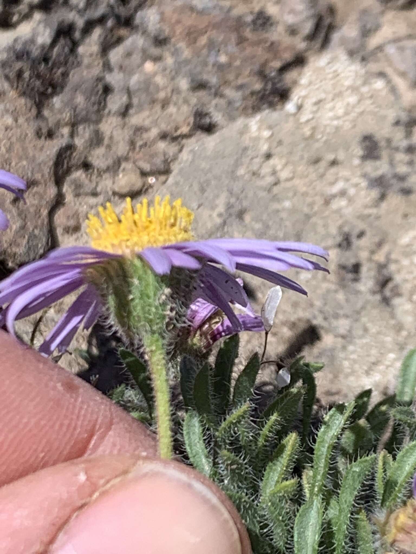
> Report the longest visible dimension of the yellow disc floret.
A: 1.1 centimeters
B: 4.3 centimeters
C: 2.2 centimeters
A
> Check the length of the purple ray petal @ (269, 246).
A: 1.2 centimeters
B: 2.4 centimeters
C: 5.1 centimeters
A
> Estimate the true distance between the yellow disc floret @ (140, 226) and the white papery seed capsule @ (270, 307).
A: 0.4 centimeters
B: 2.3 centimeters
C: 1.3 centimeters
D: 0.8 centimeters
B
